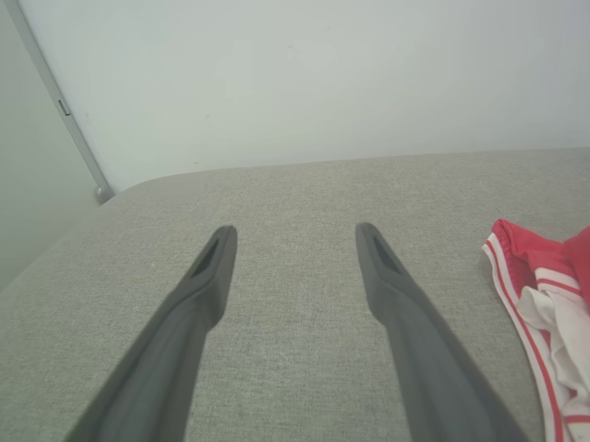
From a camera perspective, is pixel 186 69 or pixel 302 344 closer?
pixel 302 344

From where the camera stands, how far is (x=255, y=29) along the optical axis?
569mm

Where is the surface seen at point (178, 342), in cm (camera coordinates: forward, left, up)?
(6.8, 2.6, -2.7)

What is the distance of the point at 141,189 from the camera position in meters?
0.500

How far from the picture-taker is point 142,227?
1.248 ft

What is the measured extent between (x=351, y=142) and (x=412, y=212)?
0.384m

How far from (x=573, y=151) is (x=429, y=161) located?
0.209m

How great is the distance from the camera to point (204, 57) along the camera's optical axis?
614mm

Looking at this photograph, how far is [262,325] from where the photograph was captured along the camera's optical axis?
0.230 metres

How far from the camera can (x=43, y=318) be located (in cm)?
27.8

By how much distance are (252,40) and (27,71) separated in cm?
49.6

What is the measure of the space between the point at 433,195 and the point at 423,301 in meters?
0.300

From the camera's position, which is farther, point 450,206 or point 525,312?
point 450,206

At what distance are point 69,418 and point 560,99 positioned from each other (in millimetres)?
846

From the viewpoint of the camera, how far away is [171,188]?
0.478 m

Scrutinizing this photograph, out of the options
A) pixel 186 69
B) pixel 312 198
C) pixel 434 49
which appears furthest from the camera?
pixel 186 69

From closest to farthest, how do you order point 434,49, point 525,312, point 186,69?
point 525,312 → point 434,49 → point 186,69

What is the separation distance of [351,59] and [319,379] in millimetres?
572

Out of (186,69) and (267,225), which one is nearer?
(267,225)

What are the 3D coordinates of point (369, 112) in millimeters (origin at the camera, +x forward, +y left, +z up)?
(619, -160, 231)

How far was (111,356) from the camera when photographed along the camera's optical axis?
228mm

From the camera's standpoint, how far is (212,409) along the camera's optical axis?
190 mm

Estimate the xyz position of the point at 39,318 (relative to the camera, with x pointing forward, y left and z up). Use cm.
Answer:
(27.8, 23.4, -9.0)
